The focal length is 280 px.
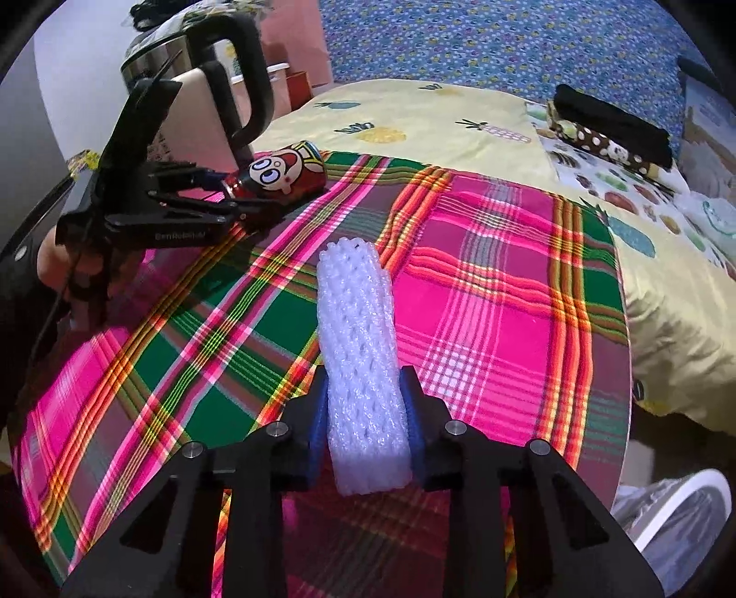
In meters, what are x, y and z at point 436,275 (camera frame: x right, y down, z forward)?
(0.046, -0.019, 0.169)

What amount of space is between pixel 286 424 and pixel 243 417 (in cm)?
6.6

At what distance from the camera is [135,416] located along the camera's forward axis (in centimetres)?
13.0

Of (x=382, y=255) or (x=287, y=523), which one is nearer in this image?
(x=287, y=523)

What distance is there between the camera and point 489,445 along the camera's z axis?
0.068 meters

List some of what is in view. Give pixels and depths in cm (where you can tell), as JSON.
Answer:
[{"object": "white foam net sleeve", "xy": [359, 340]}, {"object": "white bin", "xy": [680, 514]}, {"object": "can", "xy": [280, 177], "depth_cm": 21.1}]

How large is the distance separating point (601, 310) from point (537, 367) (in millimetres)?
74

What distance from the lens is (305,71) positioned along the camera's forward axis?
94.7cm

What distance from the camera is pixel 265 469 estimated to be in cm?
6.1

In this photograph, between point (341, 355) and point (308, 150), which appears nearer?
point (341, 355)

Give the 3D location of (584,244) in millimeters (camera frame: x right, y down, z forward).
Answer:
(180, -49, 171)

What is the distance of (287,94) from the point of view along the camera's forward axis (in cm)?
87.0

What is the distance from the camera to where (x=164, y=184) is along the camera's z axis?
176 millimetres

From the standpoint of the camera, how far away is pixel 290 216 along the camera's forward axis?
230mm

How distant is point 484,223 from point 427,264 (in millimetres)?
67

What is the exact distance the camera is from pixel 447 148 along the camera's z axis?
46.7 centimetres

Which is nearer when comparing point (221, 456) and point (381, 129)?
point (221, 456)

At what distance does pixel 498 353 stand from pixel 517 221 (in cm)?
12.1
